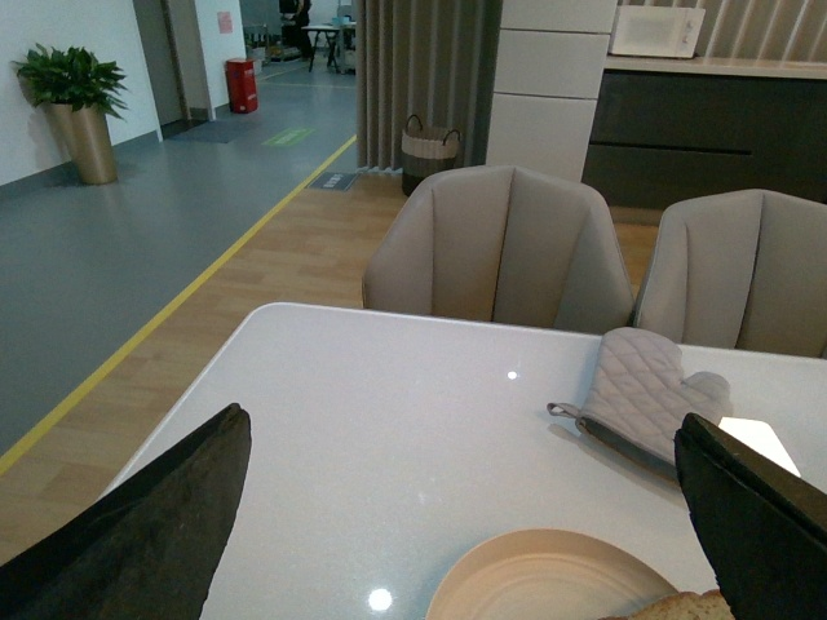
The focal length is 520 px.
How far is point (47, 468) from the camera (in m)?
1.395
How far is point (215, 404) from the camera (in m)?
0.625
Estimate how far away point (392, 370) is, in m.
0.698
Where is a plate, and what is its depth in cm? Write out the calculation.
Position in the image: (544, 575)
Edges: (446, 574), (659, 574)
Size in the image = 659 - 446 = 213 px
True size ~ 17.3 cm
Depth = focal length * true size / size in the image = 520 * 17.3 / 213 = 42.2 cm
